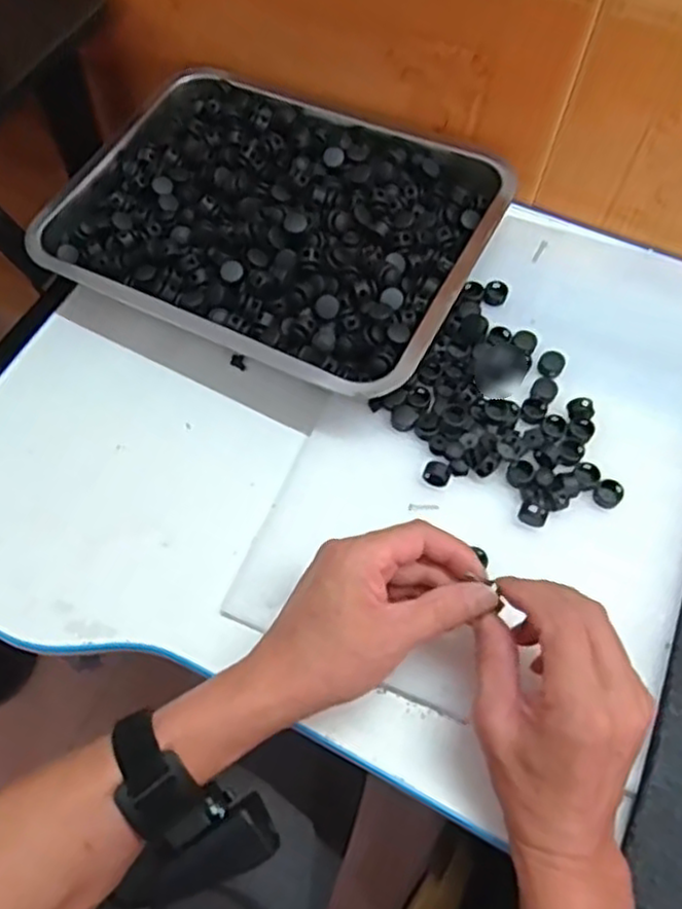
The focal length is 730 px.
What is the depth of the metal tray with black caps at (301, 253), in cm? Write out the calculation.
Edges: (84, 167), (450, 313)
Actual span ≈ 30.0 cm
Apparent span = sqrt((450 - 84)^2 + (313 - 167)^2) = 394 px
Depth = focal length * actual span / apparent span = 730 * 30.0 / 394 = 55.6 cm
